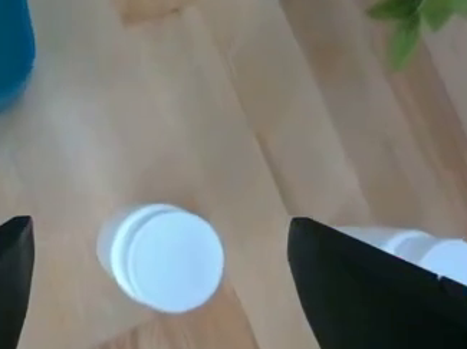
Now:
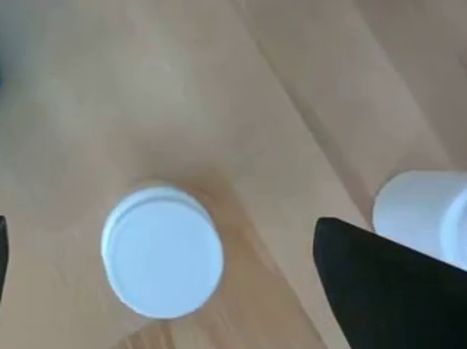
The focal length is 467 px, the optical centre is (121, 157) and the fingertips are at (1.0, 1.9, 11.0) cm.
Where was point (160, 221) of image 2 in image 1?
[176, 230]
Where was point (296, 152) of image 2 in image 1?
[261, 194]
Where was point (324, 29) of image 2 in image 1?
[292, 101]
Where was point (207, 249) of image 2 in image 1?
[212, 256]
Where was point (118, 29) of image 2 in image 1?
[129, 69]
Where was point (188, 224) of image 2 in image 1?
[200, 234]
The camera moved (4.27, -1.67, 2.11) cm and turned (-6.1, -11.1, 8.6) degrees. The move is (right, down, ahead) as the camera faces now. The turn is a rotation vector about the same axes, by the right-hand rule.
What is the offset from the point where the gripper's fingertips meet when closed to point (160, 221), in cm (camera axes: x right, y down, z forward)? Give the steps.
In image 1: (176, 230)
Lens distortion: small
Corrected for the turn = (176, 230) rotated by (6.1, 11.1, -8.6) degrees = (277, 166)
Disparity in x = 277 - 160 = 117 px
Pixels from centre = 277 - 121 = 156 px
Depth = (focal length · move right - pixels from centre · move ahead) / disparity = (467 · 4.27 - 156 · 2.11) / 117 = (1994.09 - 329.16) / 117 = 1664.93 / 117 = 14.2 cm
Right of the camera = (x - centre x) · depth / focal length = (160 - 121) · 14.2 / 467 = 1.2 cm
Down from the camera = (y - centre y) · depth / focal length = (221 - 157) · 14.2 / 467 = 1.9 cm
From the fingertips = (right, down, depth) - fingertips = (1.2, 1.9, 14.2) - (1.0, 1.9, 11.0) = (0.2, 0.0, 3.2) cm
Between the fingers? no
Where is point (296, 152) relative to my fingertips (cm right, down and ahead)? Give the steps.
In image 1: (261, 194)
Lens distortion: small
Corrected for the turn = (261, 194) rotated by (6.1, 11.1, -8.6) degrees = (367, 115)
Disparity in x = 367 - 296 = 71 px
Pixels from centre = 367 - 121 = 246 px
Depth = (focal length · move right - pixels from centre · move ahead) / disparity = (467 · 4.27 - 246 · 2.11) / 71 = (1994.09 - 519.06) / 71 = 1475.03 / 71 = 20.8 cm
Right of the camera = (x - centre x) · depth / focal length = (296 - 121) · 20.8 / 467 = 7.8 cm
Down from the camera = (y - centre y) · depth / focal length = (152 - 157) · 20.8 / 467 = -0.2 cm
From the fingertips = (right, down, depth) - fingertips = (7.8, -0.2, 20.8) - (1.0, 1.9, 11.0) = (6.8, -2.1, 9.8) cm
Between the fingers? no
